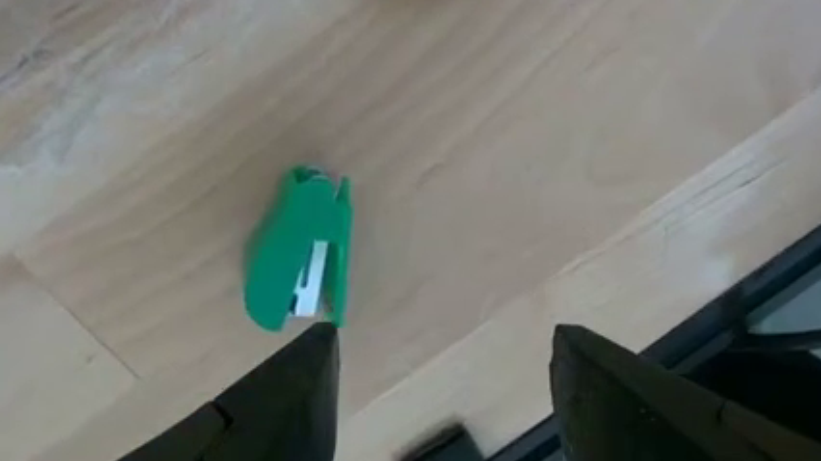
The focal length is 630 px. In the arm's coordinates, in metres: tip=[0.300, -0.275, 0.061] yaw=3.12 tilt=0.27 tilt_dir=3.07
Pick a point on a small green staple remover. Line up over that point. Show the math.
Small green staple remover: pixel (297, 247)
Where the gripper would land: (355, 220)
Offset right in the picture ~ -0.017 m
Offset up in the picture ~ -0.001 m
Picture right, in the arm's axes = (cos(yaw), sin(yaw)) = (cos(3.12), sin(3.12)) = (-1.000, 0.022)
Picture up, in the arm's axes = (-sin(yaw), cos(yaw)) = (-0.022, -1.000)
Move = offset right * picture right + offset up * picture up = -0.017 * (-1.000, 0.022) + (-0.001) * (-0.022, -1.000) = (0.017, 0.001) m
Target = tip + move = (0.300, -0.275) + (0.017, 0.001) = (0.317, -0.274) m
Length of the move = sqrt(0.017**2 + 0.001**2) = 0.017 m
Lined up already (within 0.02 m)? 0.017 < 0.02, so yes
